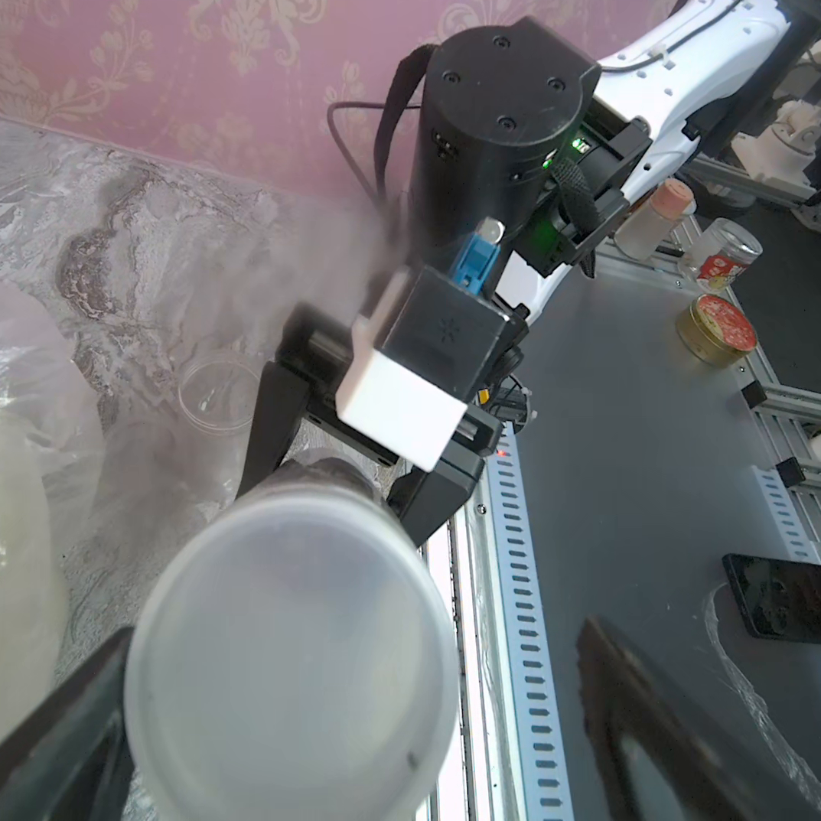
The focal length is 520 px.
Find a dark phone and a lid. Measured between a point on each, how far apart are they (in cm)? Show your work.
Dark phone: at (798, 605), depth: about 55.0 cm
Lid: at (727, 325), depth: about 73.9 cm
Difference in the image plane: about 29.5 cm
Depth difference = 73.9 - 55.0 = 18.9 cm
Total distance = sqrt(difference in the image plane^2 + depth difference^2) = sqrt(29.5^2 + 18.9^2) = 35.0 cm
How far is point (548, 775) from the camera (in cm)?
40.4
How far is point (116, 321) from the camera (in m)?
0.52
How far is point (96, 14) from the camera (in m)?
0.60
